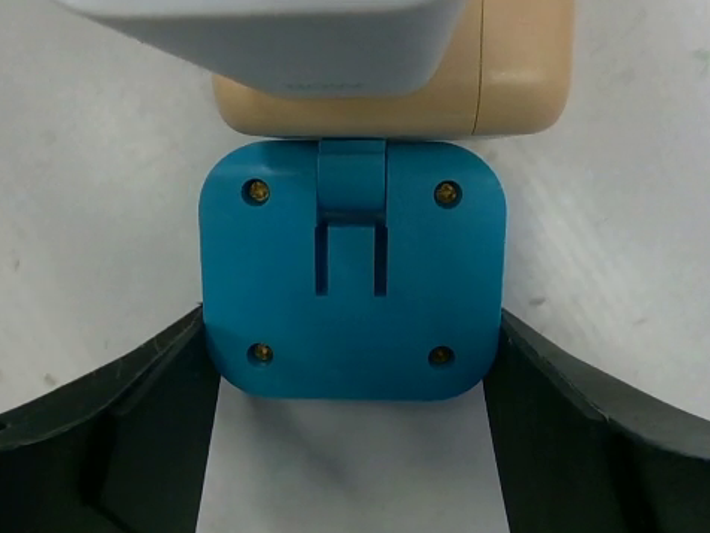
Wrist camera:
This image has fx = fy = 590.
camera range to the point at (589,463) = 79 mm
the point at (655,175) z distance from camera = 143 mm
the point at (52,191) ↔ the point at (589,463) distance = 142 mm
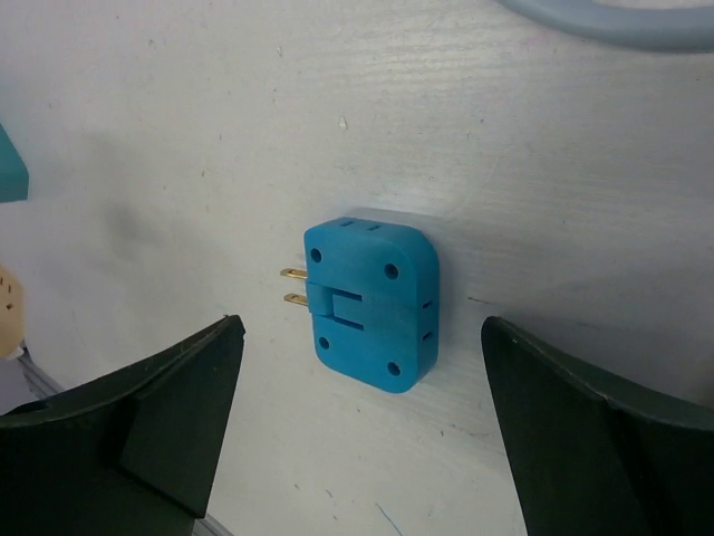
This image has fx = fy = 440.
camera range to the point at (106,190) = 308 mm
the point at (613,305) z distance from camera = 126 mm
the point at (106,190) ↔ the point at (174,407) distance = 269 mm
